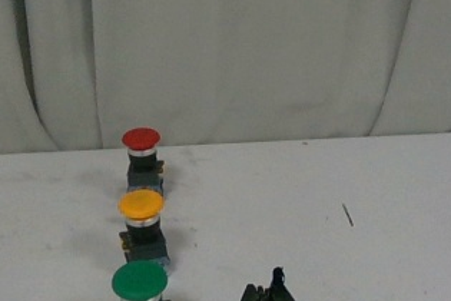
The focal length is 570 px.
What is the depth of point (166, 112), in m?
0.682
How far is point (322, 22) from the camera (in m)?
0.620
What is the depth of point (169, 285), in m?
0.497
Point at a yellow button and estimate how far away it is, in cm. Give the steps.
Pixel: (139, 204)
Opposite edges: (119, 204), (162, 204)
Size in pixels = 162 - 119 = 43 px
Real size: about 3.6 cm
Depth = focal length * real size / size in pixels = 570 * 3.6 / 43 = 47.7 cm
